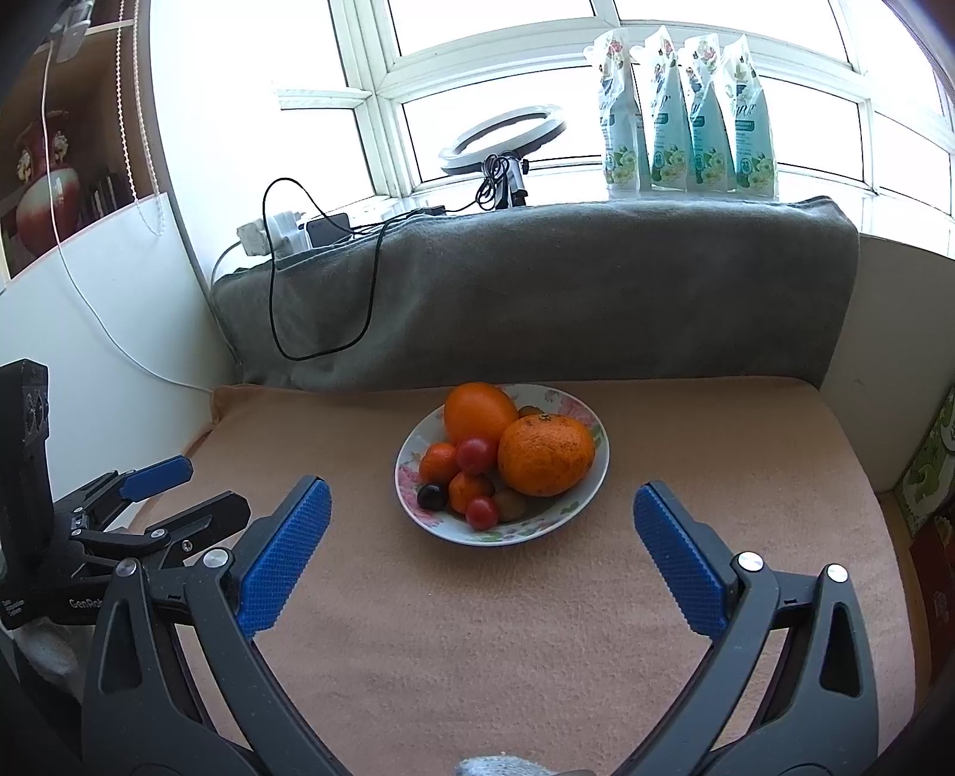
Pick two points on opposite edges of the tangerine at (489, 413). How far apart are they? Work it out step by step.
Physical span: about 6.3 cm
Opposite edges: (444, 412), (517, 414)
Span in the image = sqrt((517 - 444)^2 + (414 - 412)^2) = 73 px
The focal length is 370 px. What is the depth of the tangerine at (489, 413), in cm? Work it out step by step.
Depth = focal length * physical span / span in the image = 370 * 6.3 / 73 = 31.9 cm
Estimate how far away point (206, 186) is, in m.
0.422
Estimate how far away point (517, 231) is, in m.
0.296
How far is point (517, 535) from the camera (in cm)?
23.1
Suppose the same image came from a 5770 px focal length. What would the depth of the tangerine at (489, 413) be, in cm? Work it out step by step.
Depth = focal length * physical span / span in the image = 5770 * 6.3 / 73 = 498.0 cm
